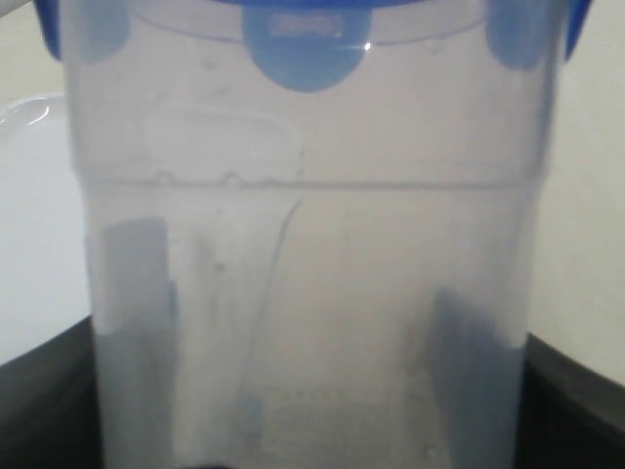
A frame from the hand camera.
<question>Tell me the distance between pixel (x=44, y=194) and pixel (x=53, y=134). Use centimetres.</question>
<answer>The distance is about 5.9 cm.</answer>
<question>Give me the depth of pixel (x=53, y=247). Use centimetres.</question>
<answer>Maybe 22.6 cm.</answer>
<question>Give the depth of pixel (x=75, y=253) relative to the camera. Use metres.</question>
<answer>It's 0.224 m away.</answer>
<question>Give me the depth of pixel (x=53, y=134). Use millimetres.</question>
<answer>Roughly 295 mm from the viewpoint.</answer>
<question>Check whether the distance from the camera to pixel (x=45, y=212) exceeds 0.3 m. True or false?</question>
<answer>False.</answer>
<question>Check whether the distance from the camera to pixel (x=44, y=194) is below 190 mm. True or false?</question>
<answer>False.</answer>
